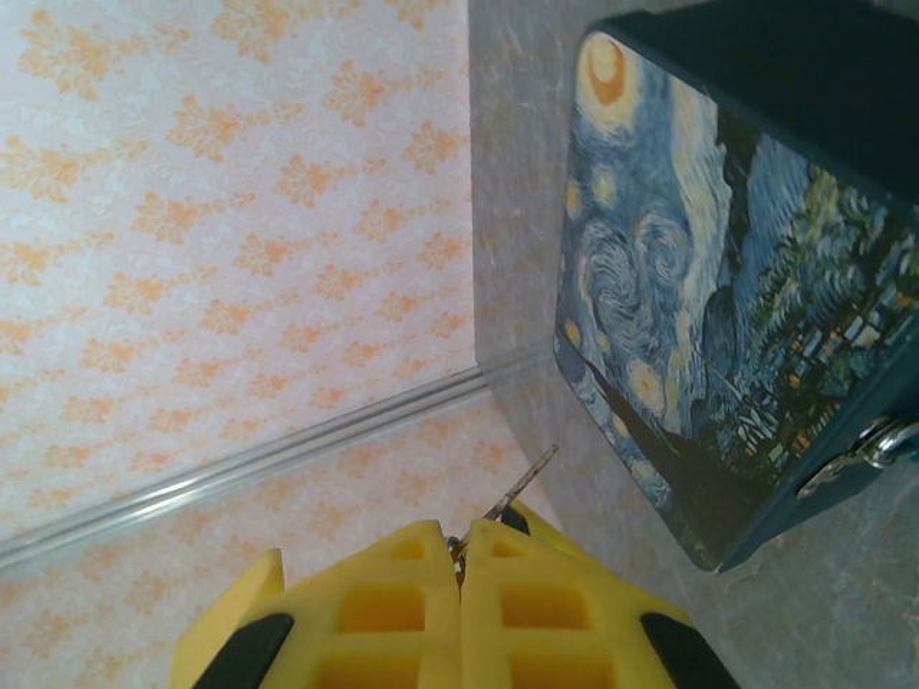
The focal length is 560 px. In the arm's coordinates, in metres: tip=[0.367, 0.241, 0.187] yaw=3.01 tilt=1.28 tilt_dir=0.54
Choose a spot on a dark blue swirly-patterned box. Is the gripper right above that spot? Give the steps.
Dark blue swirly-patterned box: pixel (733, 287)
Spot straight below the gripper: (917, 361)
Error right in the picture ≈ -0.039 m
Error up in the picture ≈ -0.027 m (as if seen from straight overhead; perspective puts the point's pixel above the landing spot)
Picture right, in the arm's axes = (cos(yaw), sin(yaw)) = (cos(3.01), sin(3.01)) = (-0.991, 0.131)
Picture up, in the arm's axes = (-sin(yaw), cos(yaw)) = (-0.131, -0.991)
Move = error right * picture right + error up * picture up = -0.039 * (-0.991, 0.131) + (-0.027) * (-0.131, -0.991) = (0.042, 0.022) m
Goal = tip + move = (0.367, 0.241) + (0.042, 0.022) = (0.409, 0.263) m
Distance to move = sqrt(0.042^2 + 0.022^2) = 0.047 m
Lined up (within 0.02 m)? 0.047 >= 0.02, so no
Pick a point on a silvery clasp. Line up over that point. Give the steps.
Silvery clasp: pixel (862, 450)
Spot straight below the gripper: (917, 361)
Error right in the picture ≈ 0.011 m (as if seen from straight overhead; perspective puts the point's pixel left of the landing spot)
Error up in the picture ≈ -0.058 m
Picture right, in the arm's axes = (cos(yaw), sin(yaw)) = (cos(3.01), sin(3.01)) = (-0.991, 0.131)
Picture up, in the arm's axes = (-sin(yaw), cos(yaw)) = (-0.131, -0.991)
Move = error right * picture right + error up * picture up = 0.011 * (-0.991, 0.131) + (-0.058) * (-0.131, -0.991) = (-0.003, 0.059) m
Goal = tip + move = (0.367, 0.241) + (-0.003, 0.059) = (0.364, 0.300) m
Distance to move = sqrt((-0.003)^2 + 0.059^2) = 0.059 m
Lined up to begin with (within 0.02 m)? 0.059 >= 0.02, so no
